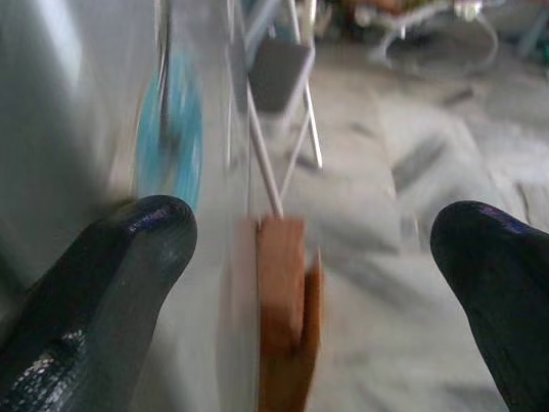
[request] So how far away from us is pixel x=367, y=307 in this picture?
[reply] Maybe 89.2 cm.
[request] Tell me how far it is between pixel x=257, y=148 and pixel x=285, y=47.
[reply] ~31.0 cm
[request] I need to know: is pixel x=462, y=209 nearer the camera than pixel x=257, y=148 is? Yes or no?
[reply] yes
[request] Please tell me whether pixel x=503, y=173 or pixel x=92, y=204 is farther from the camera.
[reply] Pixel x=503, y=173 sits farther back.
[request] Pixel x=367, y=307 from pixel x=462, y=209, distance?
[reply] 84.1 cm or so.
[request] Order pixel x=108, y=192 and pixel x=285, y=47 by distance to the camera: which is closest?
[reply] Pretty sure it's pixel x=108, y=192.
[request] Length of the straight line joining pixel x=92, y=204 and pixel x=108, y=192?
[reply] Close to 0.5 cm.
